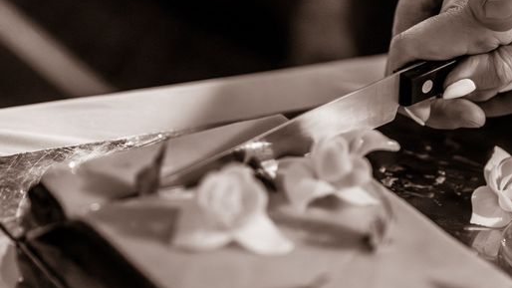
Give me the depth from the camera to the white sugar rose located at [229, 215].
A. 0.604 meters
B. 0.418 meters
A

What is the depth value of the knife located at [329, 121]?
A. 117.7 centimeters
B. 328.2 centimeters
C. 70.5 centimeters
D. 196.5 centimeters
C

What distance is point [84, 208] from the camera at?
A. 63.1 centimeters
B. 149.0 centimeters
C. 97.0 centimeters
A

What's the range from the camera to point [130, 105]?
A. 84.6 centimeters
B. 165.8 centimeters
A

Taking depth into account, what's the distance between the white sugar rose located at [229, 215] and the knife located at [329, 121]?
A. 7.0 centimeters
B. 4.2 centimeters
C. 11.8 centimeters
C

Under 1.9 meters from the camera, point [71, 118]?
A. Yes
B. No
A

